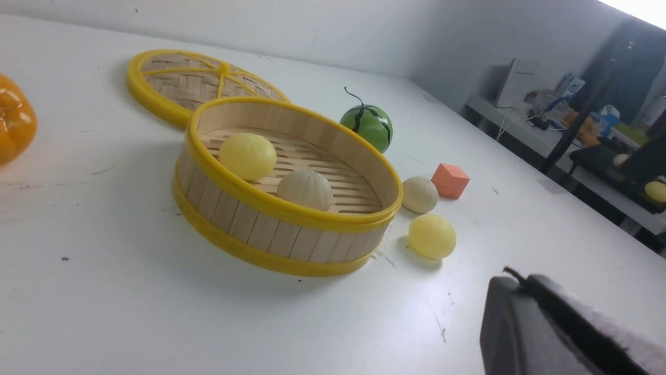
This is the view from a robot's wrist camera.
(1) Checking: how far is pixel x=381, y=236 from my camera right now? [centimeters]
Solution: Roughly 45.8 centimeters.
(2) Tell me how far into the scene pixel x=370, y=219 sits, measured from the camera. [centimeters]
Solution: It's 41.5 centimeters away.
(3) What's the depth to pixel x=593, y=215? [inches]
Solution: It's 34.3 inches away.
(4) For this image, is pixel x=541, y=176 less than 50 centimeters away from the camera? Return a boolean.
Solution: false
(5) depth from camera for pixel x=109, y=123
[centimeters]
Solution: Depth: 49.7 centimeters.
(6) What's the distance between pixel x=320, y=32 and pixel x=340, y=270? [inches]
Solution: The distance is about 25.7 inches.
